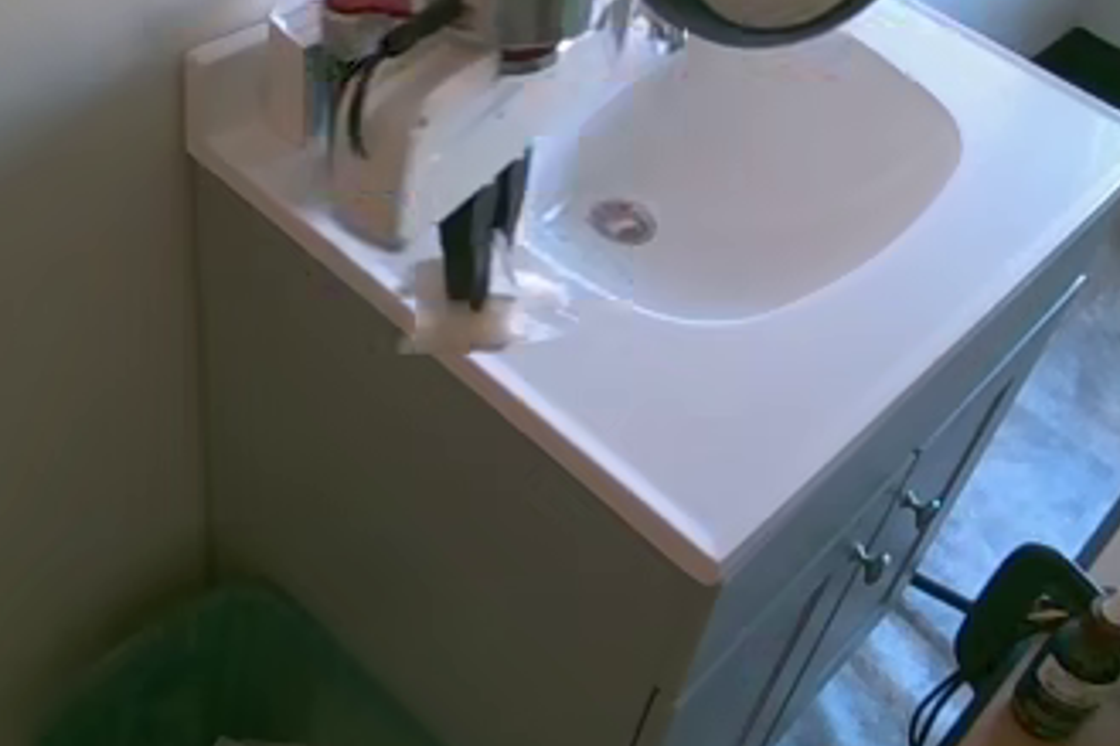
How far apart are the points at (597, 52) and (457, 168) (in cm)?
12.0
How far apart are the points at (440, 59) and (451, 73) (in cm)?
0.8
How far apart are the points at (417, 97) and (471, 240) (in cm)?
14.0
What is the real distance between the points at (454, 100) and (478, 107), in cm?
2.9
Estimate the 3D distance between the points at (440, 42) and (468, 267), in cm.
15.4
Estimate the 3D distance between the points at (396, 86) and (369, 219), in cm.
6.0
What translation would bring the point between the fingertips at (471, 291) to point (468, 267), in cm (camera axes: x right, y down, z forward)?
-0.1, -1.3, -2.6
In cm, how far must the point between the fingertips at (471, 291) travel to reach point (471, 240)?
5.1
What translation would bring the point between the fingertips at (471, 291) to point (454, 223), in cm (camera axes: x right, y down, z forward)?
-0.7, -3.5, -4.4
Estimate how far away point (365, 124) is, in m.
0.527
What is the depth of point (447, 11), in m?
0.544
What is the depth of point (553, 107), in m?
0.640
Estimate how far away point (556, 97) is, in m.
0.638
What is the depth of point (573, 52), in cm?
63.4
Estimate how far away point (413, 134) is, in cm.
53.3
